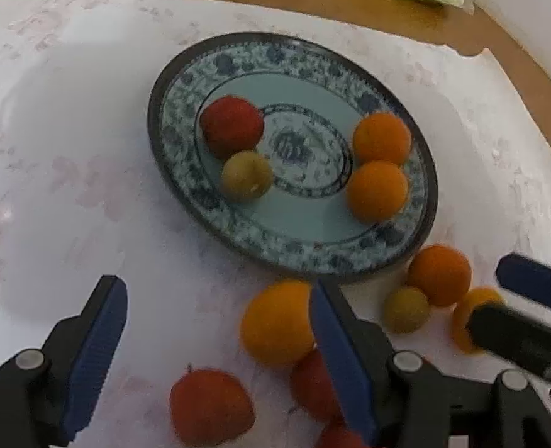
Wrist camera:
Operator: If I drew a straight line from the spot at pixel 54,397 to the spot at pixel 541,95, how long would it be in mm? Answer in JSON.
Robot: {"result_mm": 634}
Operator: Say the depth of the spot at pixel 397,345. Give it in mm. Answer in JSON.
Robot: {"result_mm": 186}
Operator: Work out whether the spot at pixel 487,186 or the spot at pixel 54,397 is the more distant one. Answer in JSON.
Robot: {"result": "spot at pixel 487,186"}
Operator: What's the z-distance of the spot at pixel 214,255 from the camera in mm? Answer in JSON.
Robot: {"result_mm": 177}
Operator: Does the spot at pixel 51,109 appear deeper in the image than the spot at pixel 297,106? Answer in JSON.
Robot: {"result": false}
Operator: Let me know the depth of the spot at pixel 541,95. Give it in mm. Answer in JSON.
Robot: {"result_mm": 456}
